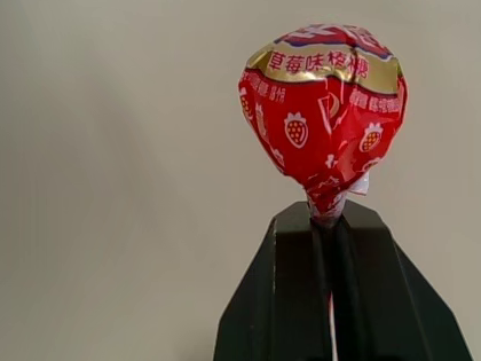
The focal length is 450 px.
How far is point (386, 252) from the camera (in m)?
0.077
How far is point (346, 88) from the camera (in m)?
0.075
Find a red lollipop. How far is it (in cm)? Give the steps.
Pixel: (324, 116)
Endpoints: (269, 156), (392, 54)
Span in the image = √((392 - 269)² + (156 - 54)²) = 160 px
Physical span ≈ 2.9 cm
Depth = focal length · physical span / span in the image = 450 · 2.9 / 160 = 8.2 cm
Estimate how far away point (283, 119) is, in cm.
7.8
